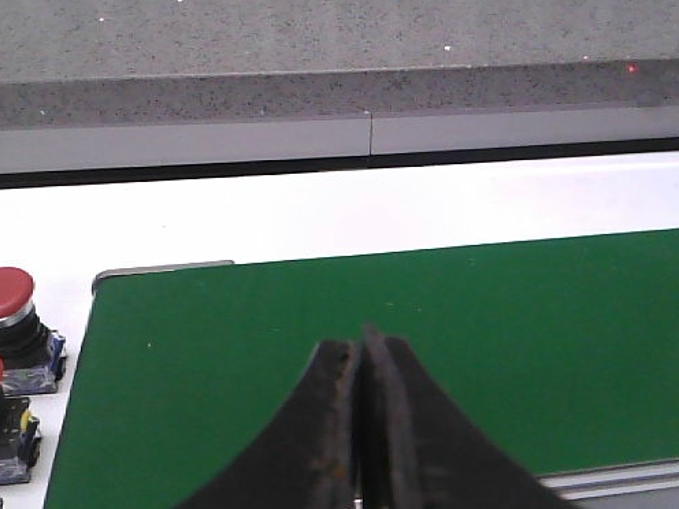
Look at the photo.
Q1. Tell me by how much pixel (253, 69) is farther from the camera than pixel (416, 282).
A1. 13.4 cm

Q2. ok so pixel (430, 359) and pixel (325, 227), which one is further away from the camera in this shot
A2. pixel (325, 227)

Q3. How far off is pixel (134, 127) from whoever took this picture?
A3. 54.1 cm

